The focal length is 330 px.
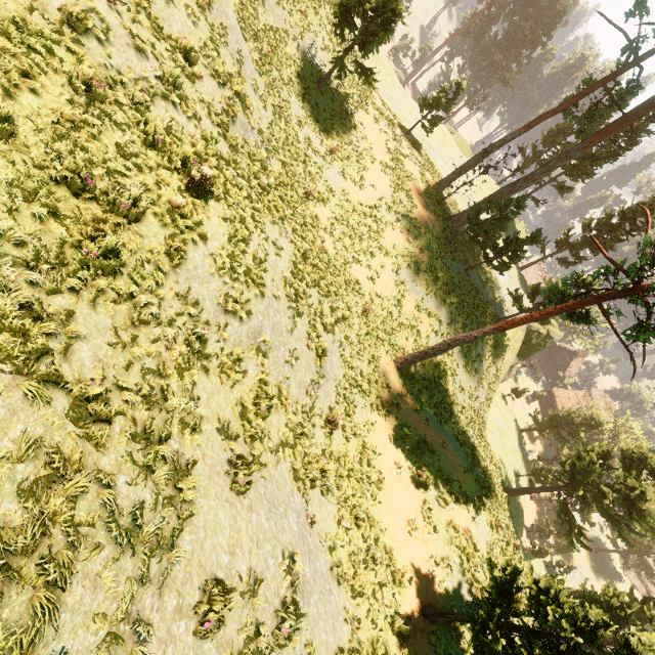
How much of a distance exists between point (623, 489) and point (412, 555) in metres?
22.8

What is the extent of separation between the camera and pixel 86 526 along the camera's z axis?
10.3 ft

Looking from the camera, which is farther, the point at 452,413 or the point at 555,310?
the point at 452,413

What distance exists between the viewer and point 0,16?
5055 millimetres

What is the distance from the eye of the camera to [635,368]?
13.9 metres

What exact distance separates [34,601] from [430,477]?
624 inches

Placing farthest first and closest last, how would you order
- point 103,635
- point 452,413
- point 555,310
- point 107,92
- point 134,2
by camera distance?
1. point 452,413
2. point 555,310
3. point 134,2
4. point 107,92
5. point 103,635

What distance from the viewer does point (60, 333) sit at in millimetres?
3936

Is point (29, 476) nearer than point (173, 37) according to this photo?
Yes

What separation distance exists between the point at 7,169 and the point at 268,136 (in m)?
12.7

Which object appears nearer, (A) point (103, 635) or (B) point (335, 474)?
(A) point (103, 635)

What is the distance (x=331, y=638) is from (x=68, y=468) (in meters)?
7.86

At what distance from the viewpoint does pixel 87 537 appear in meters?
3.00

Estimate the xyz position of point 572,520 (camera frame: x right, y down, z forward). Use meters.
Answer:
(21.26, 16.73, 28.41)

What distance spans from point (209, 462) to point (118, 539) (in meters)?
2.32

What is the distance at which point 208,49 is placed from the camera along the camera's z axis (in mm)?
10383

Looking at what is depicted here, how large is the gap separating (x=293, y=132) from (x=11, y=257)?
18169 millimetres

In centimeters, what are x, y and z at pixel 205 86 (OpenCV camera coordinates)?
(-373, -734, 998)

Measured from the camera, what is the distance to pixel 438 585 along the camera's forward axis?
1191 cm

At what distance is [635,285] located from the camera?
12.3 m

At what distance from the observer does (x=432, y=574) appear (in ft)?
39.7

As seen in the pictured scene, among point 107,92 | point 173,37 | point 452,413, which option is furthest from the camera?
point 452,413

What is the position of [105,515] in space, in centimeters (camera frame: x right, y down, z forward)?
(-224, 190, 331)
